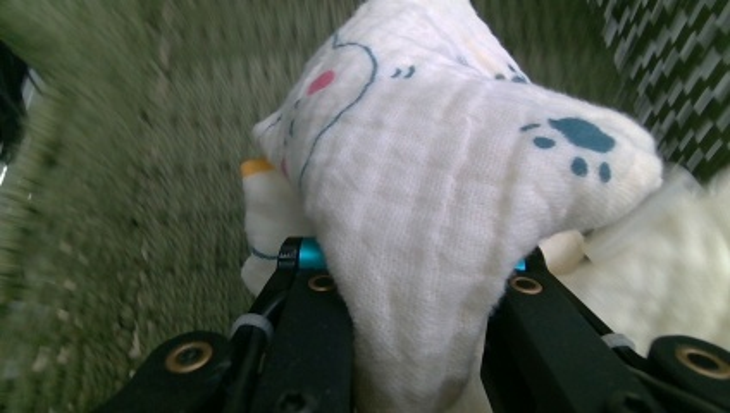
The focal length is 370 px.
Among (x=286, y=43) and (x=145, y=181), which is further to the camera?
(x=286, y=43)

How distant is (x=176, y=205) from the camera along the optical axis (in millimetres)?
159

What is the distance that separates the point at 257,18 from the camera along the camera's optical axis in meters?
0.191

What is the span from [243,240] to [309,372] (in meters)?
0.111

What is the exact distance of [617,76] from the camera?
19.2 centimetres

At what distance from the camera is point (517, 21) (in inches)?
7.81

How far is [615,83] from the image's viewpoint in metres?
0.190

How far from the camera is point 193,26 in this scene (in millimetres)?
189

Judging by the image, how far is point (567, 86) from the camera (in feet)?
0.615

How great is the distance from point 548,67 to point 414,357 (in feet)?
0.589

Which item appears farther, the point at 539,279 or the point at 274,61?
the point at 274,61

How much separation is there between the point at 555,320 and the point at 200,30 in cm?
20.2

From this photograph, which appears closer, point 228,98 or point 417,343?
point 417,343

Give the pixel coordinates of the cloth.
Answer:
[448, 214]

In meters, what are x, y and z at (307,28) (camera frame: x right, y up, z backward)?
(-0.029, 0.091, -0.190)

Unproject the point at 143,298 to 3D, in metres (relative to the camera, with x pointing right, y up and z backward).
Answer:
(-0.086, -0.037, -0.145)

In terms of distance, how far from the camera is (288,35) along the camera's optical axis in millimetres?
189
